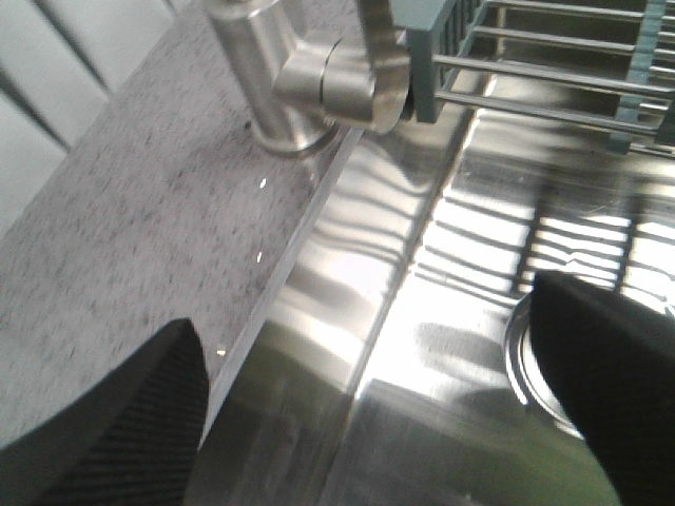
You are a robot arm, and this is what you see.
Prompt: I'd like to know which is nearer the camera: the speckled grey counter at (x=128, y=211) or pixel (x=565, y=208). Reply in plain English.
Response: In the depth comparison of the speckled grey counter at (x=128, y=211) and pixel (x=565, y=208), the closer one is the speckled grey counter at (x=128, y=211).

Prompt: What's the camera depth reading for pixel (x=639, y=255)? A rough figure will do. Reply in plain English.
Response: Looking through the camera, pixel (x=639, y=255) is about 17 inches away.

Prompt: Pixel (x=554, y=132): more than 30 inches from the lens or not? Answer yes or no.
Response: No.

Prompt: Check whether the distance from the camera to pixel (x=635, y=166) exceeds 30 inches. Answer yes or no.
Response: No.

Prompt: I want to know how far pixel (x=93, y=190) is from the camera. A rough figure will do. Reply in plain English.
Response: Looking through the camera, pixel (x=93, y=190) is about 12 inches away.

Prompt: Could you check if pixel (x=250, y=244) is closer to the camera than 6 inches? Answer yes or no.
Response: No.

